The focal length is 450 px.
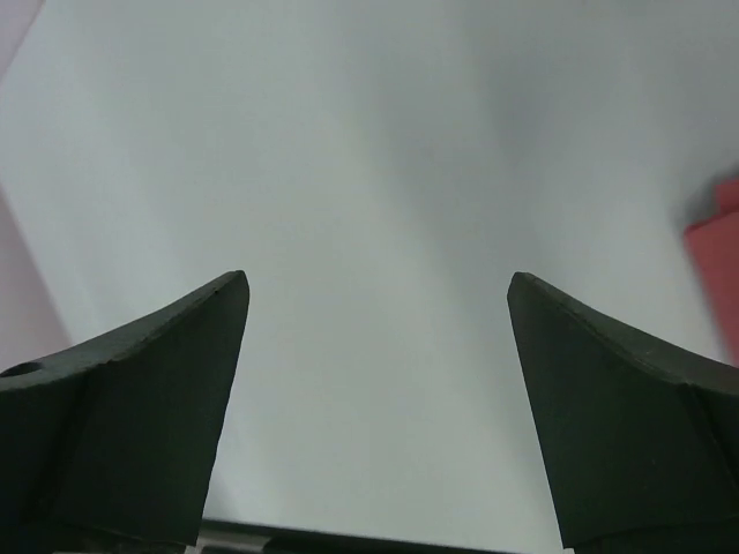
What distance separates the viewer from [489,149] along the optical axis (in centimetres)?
32.1

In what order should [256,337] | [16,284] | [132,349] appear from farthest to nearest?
[16,284], [256,337], [132,349]

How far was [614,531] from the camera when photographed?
3.45 inches

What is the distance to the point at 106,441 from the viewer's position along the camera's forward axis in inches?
3.07

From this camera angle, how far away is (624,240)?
285 mm

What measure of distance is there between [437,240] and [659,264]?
156mm

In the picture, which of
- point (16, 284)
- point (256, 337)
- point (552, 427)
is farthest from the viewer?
point (16, 284)

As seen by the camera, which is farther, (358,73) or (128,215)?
(128,215)

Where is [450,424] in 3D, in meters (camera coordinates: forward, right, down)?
(0.371, 0.071, 0.131)

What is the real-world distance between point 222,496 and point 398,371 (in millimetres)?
340

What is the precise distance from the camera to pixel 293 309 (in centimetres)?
43.9

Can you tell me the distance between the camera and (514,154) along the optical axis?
313 mm

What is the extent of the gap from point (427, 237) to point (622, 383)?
27.7cm

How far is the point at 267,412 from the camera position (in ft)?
1.589

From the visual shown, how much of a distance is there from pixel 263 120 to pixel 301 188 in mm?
80

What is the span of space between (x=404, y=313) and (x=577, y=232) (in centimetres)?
15.2

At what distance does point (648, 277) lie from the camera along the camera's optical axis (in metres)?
0.281

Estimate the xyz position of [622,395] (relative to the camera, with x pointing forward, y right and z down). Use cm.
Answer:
(8.3, 5.0, 2.4)

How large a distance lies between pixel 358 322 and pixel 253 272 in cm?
13.3

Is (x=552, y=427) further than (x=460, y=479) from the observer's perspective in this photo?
No

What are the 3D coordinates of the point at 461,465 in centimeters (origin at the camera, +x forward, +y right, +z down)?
(37.2, 8.1, 16.9)

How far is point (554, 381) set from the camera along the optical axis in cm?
11.2
